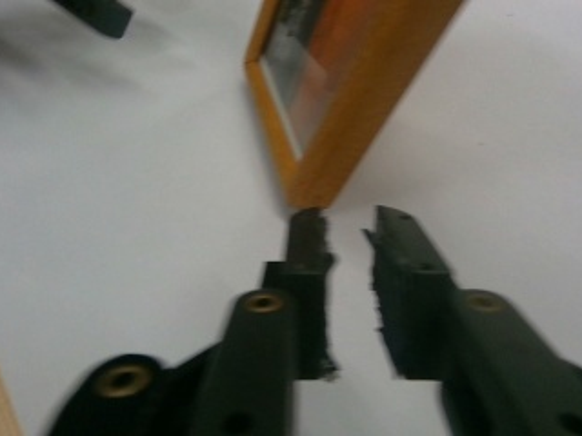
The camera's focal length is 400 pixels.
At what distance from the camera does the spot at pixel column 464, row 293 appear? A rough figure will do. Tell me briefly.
71 mm from the camera.
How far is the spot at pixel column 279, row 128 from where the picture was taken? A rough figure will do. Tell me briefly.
195 mm, roughly.
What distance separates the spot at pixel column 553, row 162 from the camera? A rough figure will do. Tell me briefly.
Roughly 196 mm.
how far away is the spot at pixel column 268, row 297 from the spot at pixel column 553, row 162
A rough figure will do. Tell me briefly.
Close to 192 mm.
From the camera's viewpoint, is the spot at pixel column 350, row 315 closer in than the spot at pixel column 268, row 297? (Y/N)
N.
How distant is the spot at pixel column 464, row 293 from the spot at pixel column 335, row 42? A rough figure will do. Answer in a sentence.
They're about 119 mm apart.
